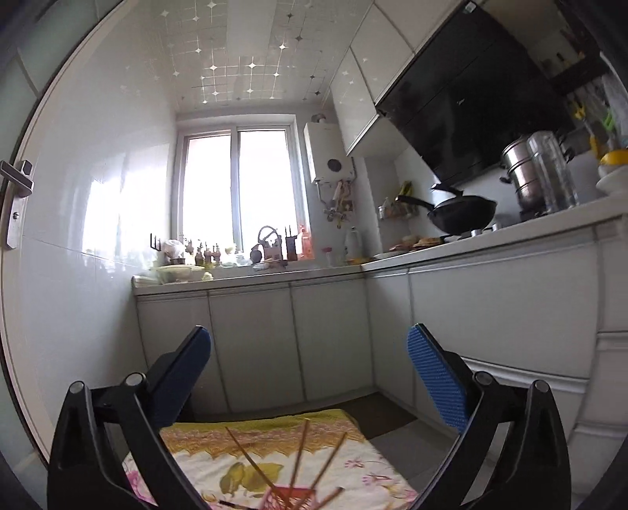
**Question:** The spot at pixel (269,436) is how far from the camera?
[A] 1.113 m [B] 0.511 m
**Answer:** B

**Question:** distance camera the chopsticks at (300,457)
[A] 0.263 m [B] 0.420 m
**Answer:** B

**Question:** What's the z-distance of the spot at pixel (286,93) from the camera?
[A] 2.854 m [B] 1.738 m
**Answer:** B

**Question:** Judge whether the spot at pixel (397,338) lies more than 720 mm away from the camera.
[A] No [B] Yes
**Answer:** B

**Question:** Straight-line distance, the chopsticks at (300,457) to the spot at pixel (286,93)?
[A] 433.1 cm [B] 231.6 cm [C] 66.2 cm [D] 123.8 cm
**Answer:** B

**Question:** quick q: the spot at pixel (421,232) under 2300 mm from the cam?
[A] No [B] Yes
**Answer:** B

